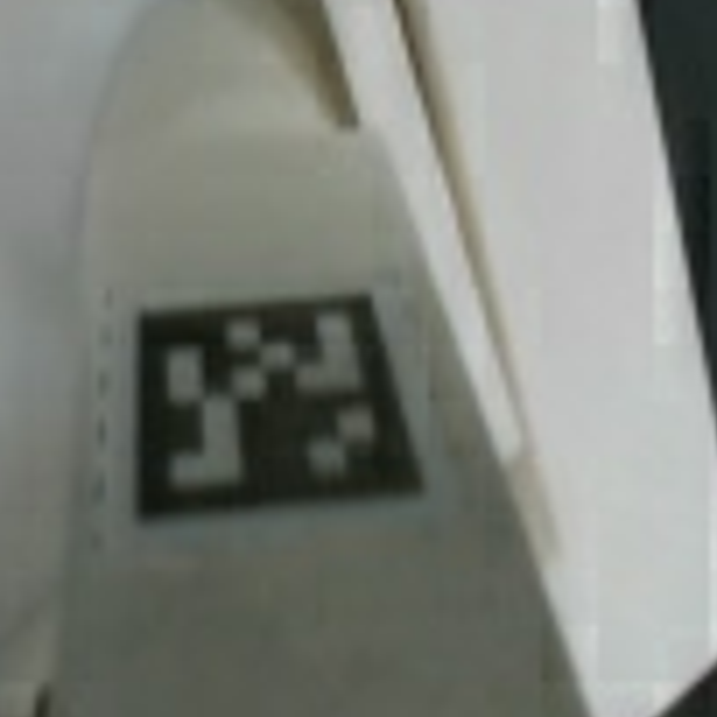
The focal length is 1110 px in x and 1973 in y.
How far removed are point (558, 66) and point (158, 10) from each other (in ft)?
0.17

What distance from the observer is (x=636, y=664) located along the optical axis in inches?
5.80

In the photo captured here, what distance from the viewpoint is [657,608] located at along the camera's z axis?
14.6cm

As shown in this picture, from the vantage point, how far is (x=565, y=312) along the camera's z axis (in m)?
0.13

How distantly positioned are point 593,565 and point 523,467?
0.01 meters

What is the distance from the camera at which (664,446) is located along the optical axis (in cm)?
14.0

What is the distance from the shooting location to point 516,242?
0.13 metres

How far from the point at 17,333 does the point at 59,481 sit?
1.4 cm

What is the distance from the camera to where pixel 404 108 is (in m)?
0.12

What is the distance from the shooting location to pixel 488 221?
0.420 ft

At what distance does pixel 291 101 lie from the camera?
0.424 feet

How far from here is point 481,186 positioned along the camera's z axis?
127 millimetres

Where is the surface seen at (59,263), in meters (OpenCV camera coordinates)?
(-0.041, -0.007, 0.148)

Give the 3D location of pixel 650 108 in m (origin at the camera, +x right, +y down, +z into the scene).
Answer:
(0.032, -0.016, 0.128)

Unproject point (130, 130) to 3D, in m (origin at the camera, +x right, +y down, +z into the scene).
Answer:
(-0.027, -0.015, 0.131)
